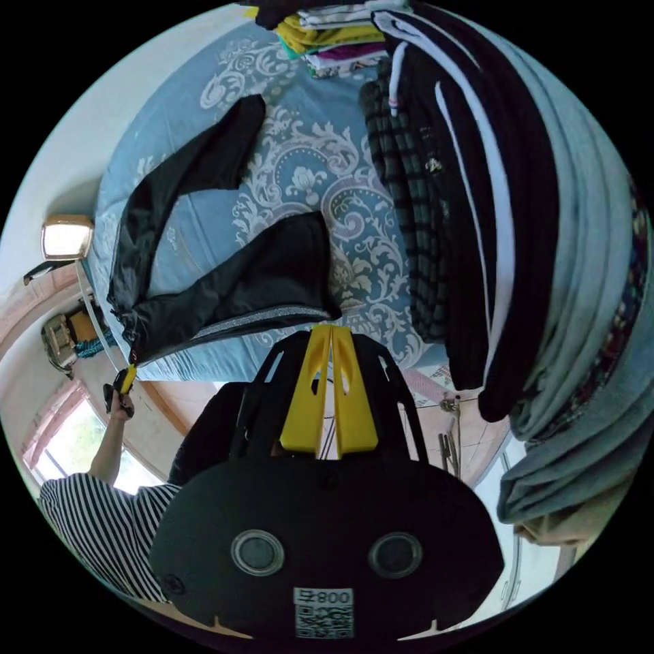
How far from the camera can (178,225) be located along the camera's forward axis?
313 millimetres

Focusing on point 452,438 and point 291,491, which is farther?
point 452,438

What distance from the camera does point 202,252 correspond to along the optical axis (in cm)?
33.0

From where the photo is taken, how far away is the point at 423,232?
18.3 centimetres

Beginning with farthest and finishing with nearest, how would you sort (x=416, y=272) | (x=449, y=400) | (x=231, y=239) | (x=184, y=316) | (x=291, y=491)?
(x=449, y=400), (x=184, y=316), (x=231, y=239), (x=416, y=272), (x=291, y=491)

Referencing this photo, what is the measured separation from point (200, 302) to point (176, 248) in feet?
0.496

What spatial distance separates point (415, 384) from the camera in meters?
1.064

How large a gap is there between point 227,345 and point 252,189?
0.343 meters

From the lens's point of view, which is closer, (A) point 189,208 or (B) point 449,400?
(A) point 189,208

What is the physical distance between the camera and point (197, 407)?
6.957 ft

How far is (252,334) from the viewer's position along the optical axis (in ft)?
1.279

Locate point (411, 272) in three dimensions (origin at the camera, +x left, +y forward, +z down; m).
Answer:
(-0.109, 0.231, -0.079)

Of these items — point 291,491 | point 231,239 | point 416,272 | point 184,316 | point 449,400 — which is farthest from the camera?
point 449,400

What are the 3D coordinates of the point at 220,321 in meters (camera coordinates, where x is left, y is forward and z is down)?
(0.244, 0.392, -0.024)

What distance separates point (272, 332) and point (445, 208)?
1.126ft

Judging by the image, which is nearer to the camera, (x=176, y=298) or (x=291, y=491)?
(x=291, y=491)

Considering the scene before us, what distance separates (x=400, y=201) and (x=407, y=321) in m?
0.181

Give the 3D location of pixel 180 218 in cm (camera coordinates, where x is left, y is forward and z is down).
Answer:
(32.9, 30.3, -25.3)

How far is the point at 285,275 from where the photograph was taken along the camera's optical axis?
294 mm

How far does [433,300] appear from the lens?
0.695 feet

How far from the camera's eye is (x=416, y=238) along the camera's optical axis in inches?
7.86

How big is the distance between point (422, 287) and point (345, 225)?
139 mm

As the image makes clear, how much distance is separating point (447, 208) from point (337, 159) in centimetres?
18.1
